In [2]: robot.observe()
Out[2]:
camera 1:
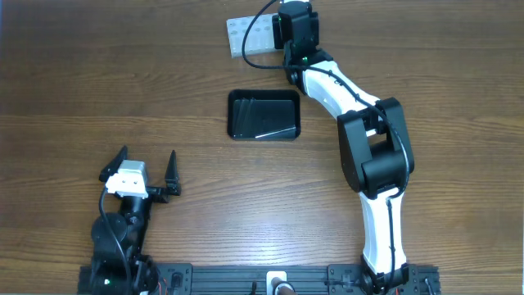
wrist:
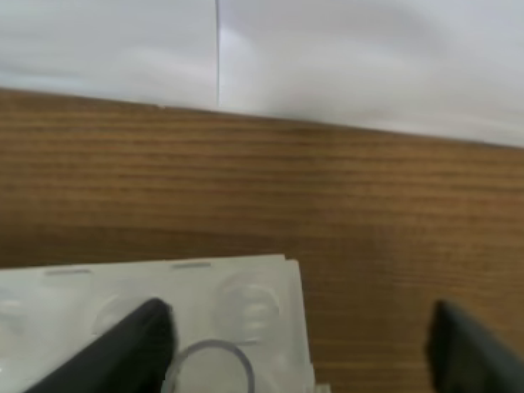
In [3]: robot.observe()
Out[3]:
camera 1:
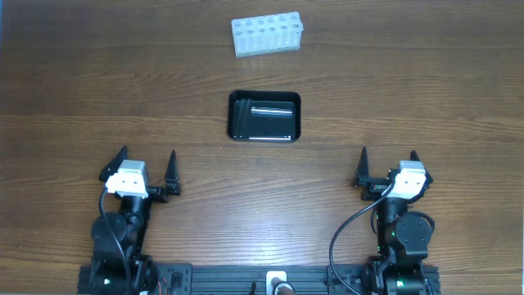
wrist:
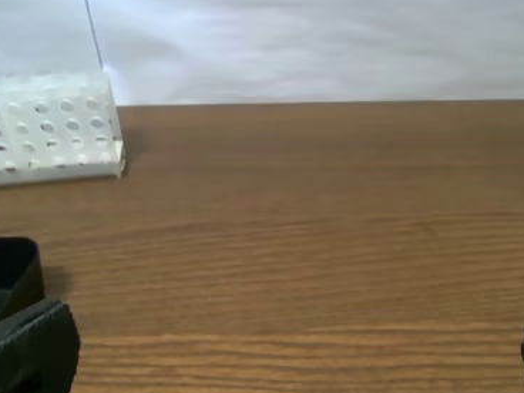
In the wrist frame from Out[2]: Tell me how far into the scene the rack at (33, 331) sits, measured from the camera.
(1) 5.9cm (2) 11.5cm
(2)
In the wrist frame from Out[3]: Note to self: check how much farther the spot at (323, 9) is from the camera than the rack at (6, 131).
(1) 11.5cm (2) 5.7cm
(1)
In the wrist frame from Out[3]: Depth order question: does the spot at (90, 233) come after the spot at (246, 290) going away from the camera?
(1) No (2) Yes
(2)
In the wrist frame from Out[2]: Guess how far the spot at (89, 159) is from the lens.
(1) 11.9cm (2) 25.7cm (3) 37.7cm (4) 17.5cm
(2)
